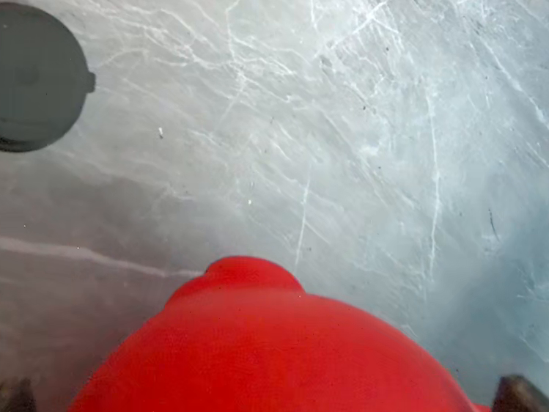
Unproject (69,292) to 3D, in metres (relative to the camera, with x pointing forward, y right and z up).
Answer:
(0.133, -0.054, -0.020)

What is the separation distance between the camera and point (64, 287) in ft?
0.43

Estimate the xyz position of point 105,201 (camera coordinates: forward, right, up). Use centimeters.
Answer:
(13.9, -4.7, 0.2)

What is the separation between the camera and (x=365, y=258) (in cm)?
21.7

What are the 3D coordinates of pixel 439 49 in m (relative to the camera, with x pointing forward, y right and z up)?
(0.263, 0.090, 0.081)

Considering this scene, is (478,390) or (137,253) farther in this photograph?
(478,390)

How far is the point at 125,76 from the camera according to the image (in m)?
0.14

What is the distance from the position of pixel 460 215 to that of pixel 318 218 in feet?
0.37

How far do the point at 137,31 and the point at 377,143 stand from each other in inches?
4.78

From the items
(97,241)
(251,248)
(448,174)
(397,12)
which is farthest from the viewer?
(448,174)

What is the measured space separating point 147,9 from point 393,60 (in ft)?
0.43

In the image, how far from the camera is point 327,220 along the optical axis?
0.658ft

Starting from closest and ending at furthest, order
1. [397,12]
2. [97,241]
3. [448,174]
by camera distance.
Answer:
[97,241], [397,12], [448,174]

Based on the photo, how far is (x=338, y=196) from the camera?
0.672 feet

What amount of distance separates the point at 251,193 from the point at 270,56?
49 millimetres

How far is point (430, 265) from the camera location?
0.831 ft

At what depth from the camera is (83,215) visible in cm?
13.4

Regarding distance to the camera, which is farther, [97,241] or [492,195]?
[492,195]

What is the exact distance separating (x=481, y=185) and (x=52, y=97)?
9.69 inches

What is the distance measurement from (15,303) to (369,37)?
0.565 feet

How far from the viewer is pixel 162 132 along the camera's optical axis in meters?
0.15

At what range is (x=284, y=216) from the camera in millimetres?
185

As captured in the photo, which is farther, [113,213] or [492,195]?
[492,195]
